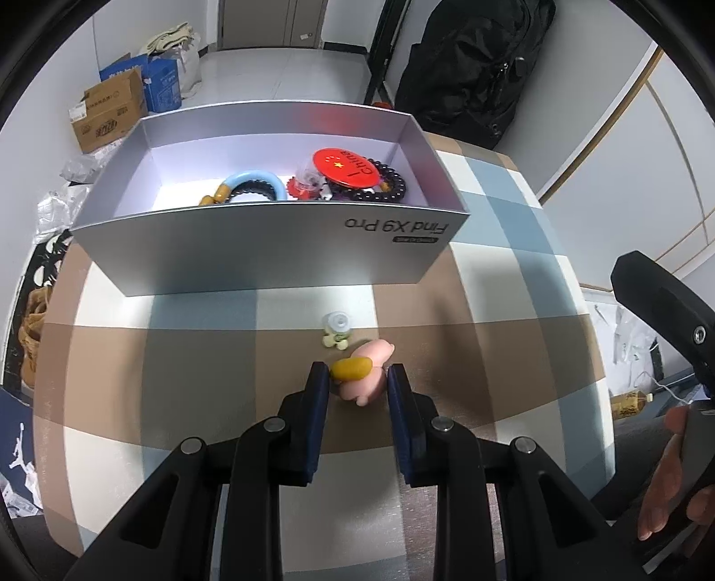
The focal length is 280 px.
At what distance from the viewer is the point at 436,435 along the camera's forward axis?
7.0 centimetres

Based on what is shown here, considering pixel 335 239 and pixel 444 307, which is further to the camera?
pixel 444 307

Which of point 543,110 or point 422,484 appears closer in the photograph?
point 422,484

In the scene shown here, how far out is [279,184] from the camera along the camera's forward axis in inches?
6.15

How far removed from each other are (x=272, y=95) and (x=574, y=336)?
1.411 m

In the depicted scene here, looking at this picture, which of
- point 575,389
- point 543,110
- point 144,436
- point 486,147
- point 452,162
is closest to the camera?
point 144,436

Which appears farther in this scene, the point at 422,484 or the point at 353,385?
the point at 353,385

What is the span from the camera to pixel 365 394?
10.9cm

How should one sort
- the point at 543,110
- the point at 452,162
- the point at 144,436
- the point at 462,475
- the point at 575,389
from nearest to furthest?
the point at 462,475 < the point at 144,436 < the point at 575,389 < the point at 452,162 < the point at 543,110

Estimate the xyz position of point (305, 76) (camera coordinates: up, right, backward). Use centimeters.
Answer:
(122.4, -28.9, -121.0)

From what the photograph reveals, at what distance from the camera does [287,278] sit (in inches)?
5.43

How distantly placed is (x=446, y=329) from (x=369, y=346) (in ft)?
0.184

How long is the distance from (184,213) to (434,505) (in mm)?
171

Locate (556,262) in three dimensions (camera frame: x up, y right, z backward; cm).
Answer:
(2.9, 18.7, -21.1)

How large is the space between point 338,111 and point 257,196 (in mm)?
78

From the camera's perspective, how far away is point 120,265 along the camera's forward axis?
0.315 ft

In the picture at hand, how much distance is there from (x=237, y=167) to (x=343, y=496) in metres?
0.208

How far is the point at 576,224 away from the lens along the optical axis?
16.60 inches

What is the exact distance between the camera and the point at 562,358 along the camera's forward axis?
0.532ft

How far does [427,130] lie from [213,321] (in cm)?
47.4

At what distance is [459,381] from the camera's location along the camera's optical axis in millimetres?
140

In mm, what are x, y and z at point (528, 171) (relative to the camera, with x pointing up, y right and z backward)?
(203, 286, -370)

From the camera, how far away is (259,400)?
0.115m
